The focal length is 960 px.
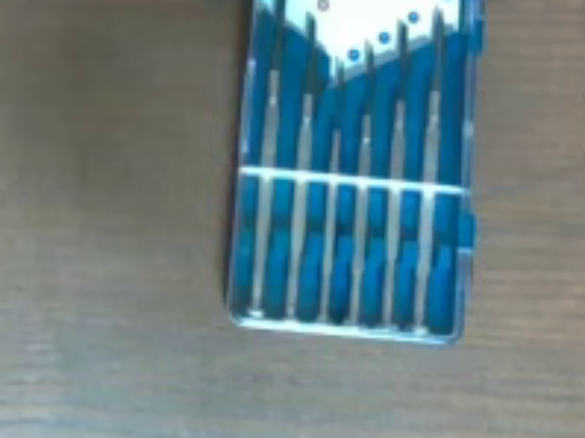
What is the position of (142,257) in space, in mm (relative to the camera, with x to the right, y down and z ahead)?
(-47, 11, 293)

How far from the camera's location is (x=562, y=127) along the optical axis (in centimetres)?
31.4

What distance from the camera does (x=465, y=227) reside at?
294 millimetres

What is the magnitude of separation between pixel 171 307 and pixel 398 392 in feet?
0.242

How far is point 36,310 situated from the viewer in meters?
0.287

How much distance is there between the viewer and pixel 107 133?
29.5cm

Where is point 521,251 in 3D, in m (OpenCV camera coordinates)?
(0.071, 0.010, 0.309)

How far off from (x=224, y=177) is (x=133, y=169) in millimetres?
28

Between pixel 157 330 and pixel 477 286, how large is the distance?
100 millimetres

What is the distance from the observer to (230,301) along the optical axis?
29.0 centimetres

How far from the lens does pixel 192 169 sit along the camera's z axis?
29.7 cm

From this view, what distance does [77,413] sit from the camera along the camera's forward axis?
286 mm

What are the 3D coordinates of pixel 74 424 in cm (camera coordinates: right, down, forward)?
(-6.6, 6.1, 28.6)

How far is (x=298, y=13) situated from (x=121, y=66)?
58 mm

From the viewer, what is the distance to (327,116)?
0.975 feet

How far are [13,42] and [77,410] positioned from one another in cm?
11.5

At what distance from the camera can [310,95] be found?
29.8 centimetres

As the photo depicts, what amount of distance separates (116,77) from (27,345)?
3.41 inches
